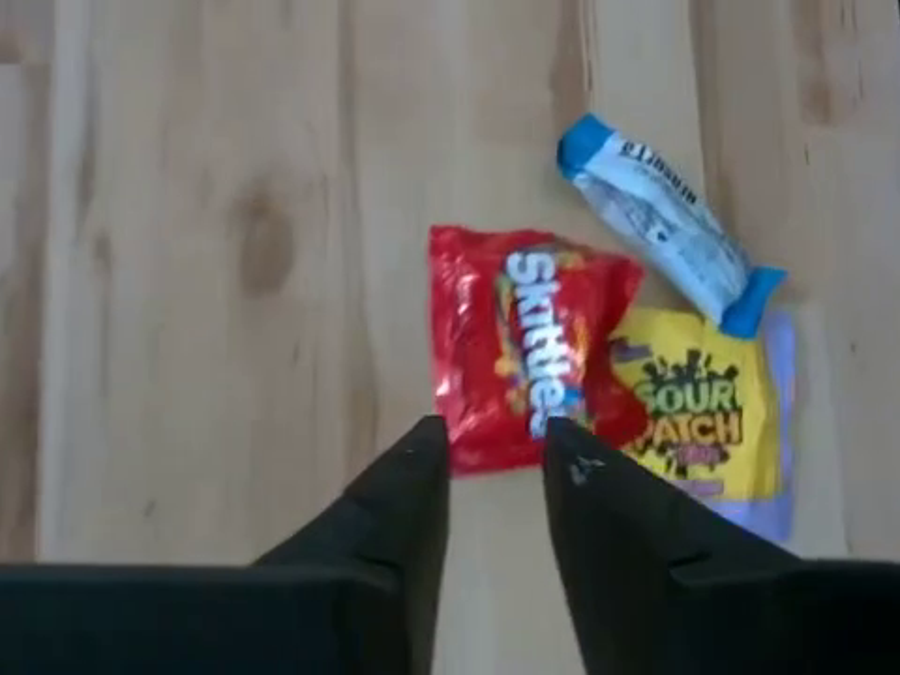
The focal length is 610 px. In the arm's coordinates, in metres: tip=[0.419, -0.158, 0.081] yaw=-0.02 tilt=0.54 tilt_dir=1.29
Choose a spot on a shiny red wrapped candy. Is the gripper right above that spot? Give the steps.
Shiny red wrapped candy: pixel (522, 370)
Where the gripper would land: (437, 447)
Gap right in the picture ≈ 0.026 m
Gap up in the picture ≈ 0.025 m
Picture right, in the arm's axes = (cos(yaw), sin(yaw)) = (cos(-0.02), sin(-0.02)) = (1.000, -0.020)
Picture up, in the arm's axes = (-sin(yaw), cos(yaw)) = (0.020, 1.000)
Move = gap right × picture right + gap up × picture up = 0.026 × (1.000, -0.020) + 0.025 × (0.020, 1.000) = (0.026, 0.024) m
Target = tip + move = (0.419, -0.158) + (0.026, 0.024) = (0.445, -0.134) m
Distance to move = √(0.026² + 0.024²) = 0.035 m
Lined up (within 0.02 m)? 0.035 ≥ 0.02, so no
